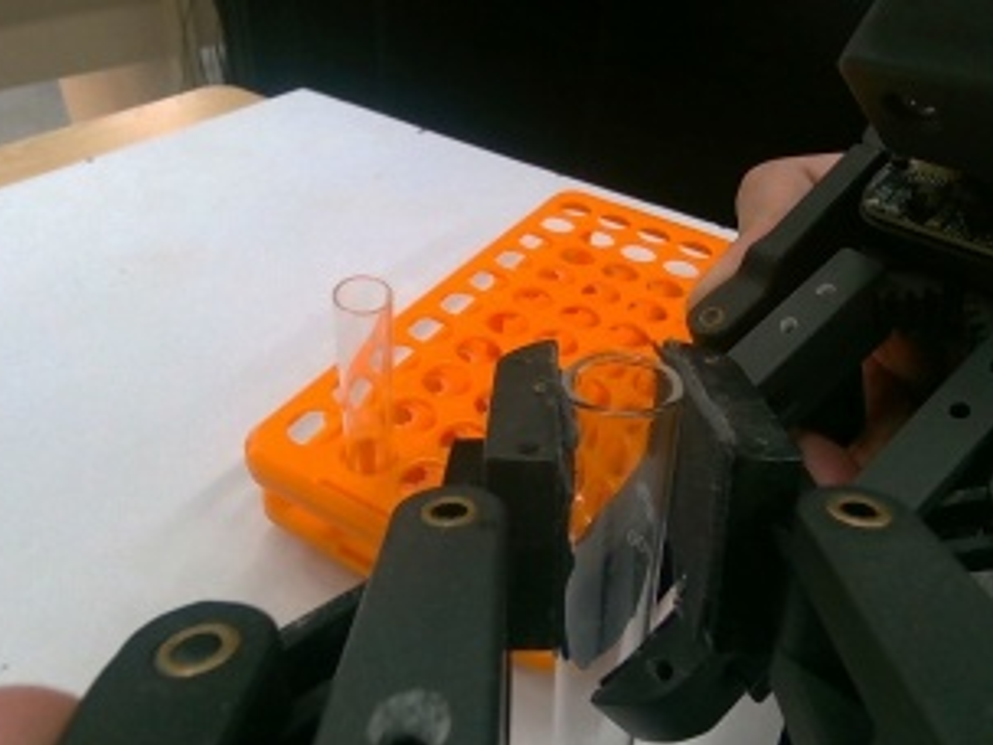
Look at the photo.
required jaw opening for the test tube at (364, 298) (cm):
1.4
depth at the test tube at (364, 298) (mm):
179
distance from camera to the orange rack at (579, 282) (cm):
32.1
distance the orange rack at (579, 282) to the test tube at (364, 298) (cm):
15.7
